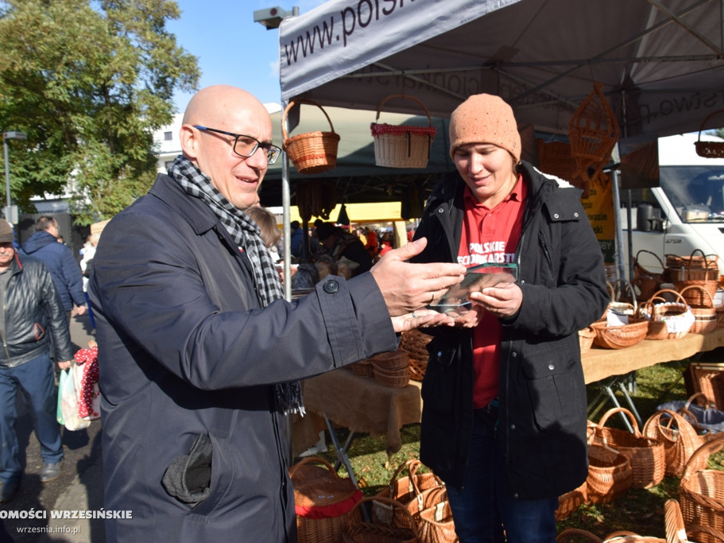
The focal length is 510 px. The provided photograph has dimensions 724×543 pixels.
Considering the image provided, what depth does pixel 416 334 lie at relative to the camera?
299 cm

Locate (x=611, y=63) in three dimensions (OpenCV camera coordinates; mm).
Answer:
(2367, -1975, 4842)

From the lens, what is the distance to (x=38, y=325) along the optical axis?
3.96 meters

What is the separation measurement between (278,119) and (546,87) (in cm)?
265

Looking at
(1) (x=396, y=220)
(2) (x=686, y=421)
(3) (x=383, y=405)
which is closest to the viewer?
(3) (x=383, y=405)

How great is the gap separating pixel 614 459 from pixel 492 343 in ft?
7.33

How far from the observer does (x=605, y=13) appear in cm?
407

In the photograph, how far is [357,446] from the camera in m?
4.28

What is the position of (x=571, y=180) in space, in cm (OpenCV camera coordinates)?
(189, -82, 461)

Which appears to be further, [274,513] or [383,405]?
[383,405]

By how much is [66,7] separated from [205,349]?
23.3 meters

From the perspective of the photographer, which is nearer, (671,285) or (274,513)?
(274,513)

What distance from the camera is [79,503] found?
11.8 ft

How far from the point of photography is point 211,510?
42.5 inches

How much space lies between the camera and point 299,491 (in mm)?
2679

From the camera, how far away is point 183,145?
1258 millimetres

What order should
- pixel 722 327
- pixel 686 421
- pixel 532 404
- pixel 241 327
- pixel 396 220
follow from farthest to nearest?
pixel 396 220
pixel 722 327
pixel 686 421
pixel 532 404
pixel 241 327

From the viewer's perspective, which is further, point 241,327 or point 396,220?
point 396,220

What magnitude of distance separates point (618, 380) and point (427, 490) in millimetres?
2022

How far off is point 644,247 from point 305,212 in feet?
16.7

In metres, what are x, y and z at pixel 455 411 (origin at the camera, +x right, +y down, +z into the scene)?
(0.32, 0.47, 1.72)

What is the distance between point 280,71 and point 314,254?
14.6ft

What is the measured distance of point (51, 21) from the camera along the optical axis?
1853cm
